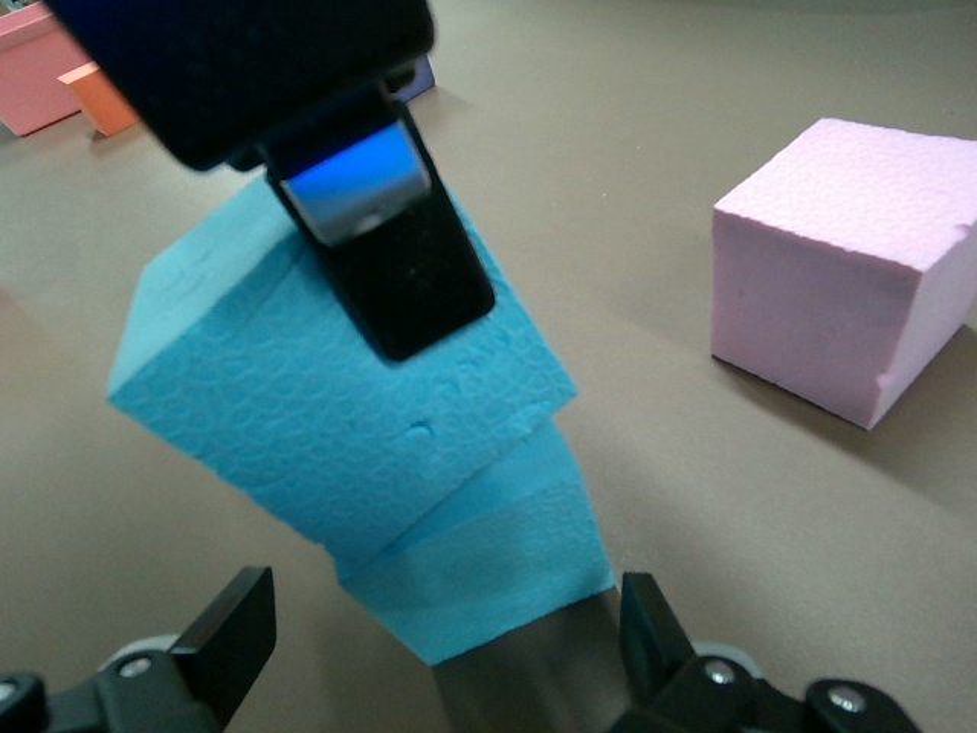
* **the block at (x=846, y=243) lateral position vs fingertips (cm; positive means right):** 10.7
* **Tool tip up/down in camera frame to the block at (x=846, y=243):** up
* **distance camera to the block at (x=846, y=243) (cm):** 15.9
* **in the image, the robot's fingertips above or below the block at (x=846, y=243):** below
